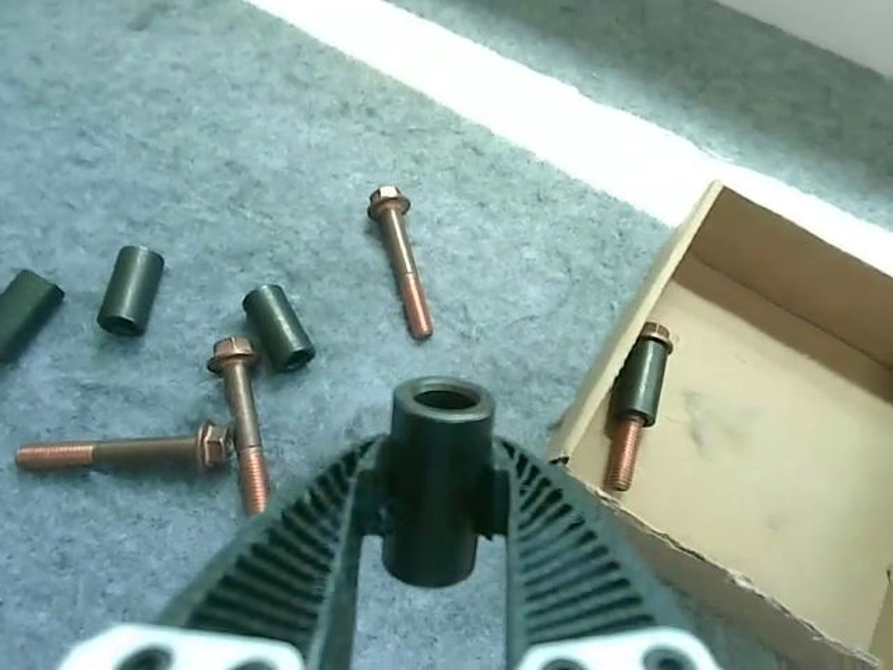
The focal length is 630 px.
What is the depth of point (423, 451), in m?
0.110
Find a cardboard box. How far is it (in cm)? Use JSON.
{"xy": [758, 503], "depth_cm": 26.3}
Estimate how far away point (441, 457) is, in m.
0.110
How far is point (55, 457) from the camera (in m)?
0.229
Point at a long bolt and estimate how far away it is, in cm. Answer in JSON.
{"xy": [205, 447], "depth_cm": 23.0}
